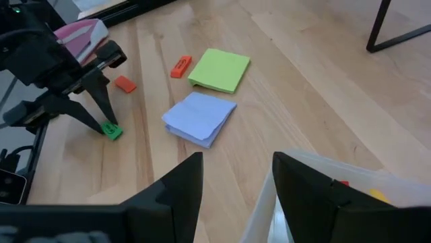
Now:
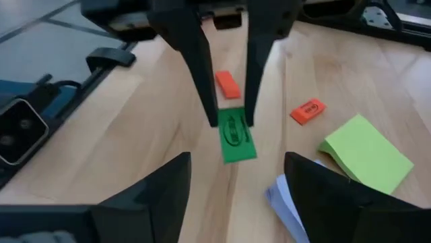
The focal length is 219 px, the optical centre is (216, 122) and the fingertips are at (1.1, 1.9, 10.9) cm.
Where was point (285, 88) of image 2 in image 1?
[164, 60]
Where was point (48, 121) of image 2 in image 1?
[24, 175]
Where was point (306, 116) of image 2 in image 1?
[179, 70]
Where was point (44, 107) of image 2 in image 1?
[15, 168]
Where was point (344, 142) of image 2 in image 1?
[202, 71]
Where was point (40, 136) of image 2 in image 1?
[24, 184]
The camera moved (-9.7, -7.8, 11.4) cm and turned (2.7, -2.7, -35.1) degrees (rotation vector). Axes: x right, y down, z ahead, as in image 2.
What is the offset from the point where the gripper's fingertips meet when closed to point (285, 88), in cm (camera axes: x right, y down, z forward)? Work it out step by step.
In image 1: (164, 60)
Lens distortion: small
With the camera's turn undone = (164, 60) rotated by (-2.7, 2.7, 35.1) degrees = (216, 56)
Disparity in x = 216 - 285 = -69 px
Pixels from centre = 216 - 216 = 0 px
Depth = (focal length · move right - pixels from centre · move ahead) / disparity = (219 · (-9.7) - 0 · 11.4) / (-69) = (-2124.3 - 0) / (-69) = -2124.3 / (-69) = 30.8 cm
Right of the camera = (x - centre x) · depth / focal length = (285 - 216) · 30.8 / 219 = 9.7 cm
Down from the camera = (y - centre y) · depth / focal length = (88 - 122) · 30.8 / 219 = -4.8 cm
From the fingertips = (right, down, depth) - fingertips = (9.7, -4.8, 30.8) - (1.1, 1.9, 10.9) = (8.6, -6.7, 19.9) cm
Would closing now pinch that exact spot? no
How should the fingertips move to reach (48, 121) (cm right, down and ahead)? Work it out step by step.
In image 1: (24, 175)
Lens distortion: small
With the camera's turn undone = (24, 175) rotated by (-2.7, 2.7, 35.1) degrees = (42, 70)
Disparity in y = 70 - 121 = -51 px
Pixels from centre = 70 - 122 = -52 px
Depth = (focal length · move down - pixels from centre · move ahead) / disparity = (219 · (-7.8) - (-52) · 11.4) / (-51) = (-1708.2 - (-592.8)) / (-51) = -1115.4 / (-51) = 21.9 cm
Right of the camera ≈ -17.1 cm
Down from the camera ≈ -0.1 cm
From the fingertips = (right, down, depth) - fingertips = (-17.1, -0.1, 21.9) - (1.1, 1.9, 10.9) = (-18.2, -2.0, 11.0) cm
Would closing now pinch that exact spot? no
